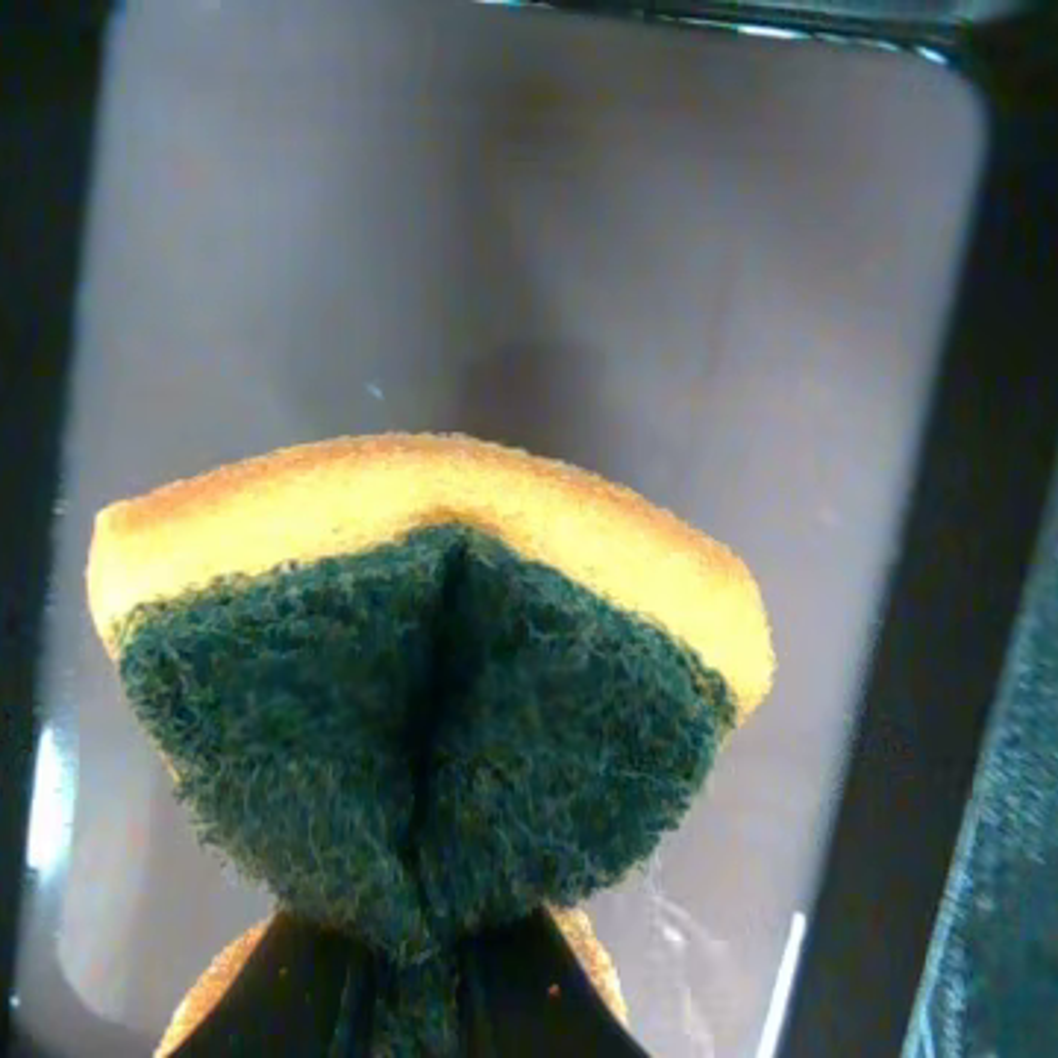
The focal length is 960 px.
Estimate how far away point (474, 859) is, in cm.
7.4
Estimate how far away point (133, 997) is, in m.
0.220
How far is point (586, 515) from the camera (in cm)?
7.9
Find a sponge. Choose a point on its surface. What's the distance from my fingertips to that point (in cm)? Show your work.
Where the fingertips would meet: at (408, 868), depth ≈ 9.5 cm
Sponge: at (445, 650), depth ≈ 7.7 cm
Forward = object depth − fingertip depth = 7.7 − 9.5 = -1.8 cm
Right of the fingertips ≈ 0.3 cm
Down from the fingertips ≈ -2.4 cm
Straight-line distance = √(forward² + right² + down²) = √((-1.8)² + 0.3² + (-2.4)²) = 3.0 cm
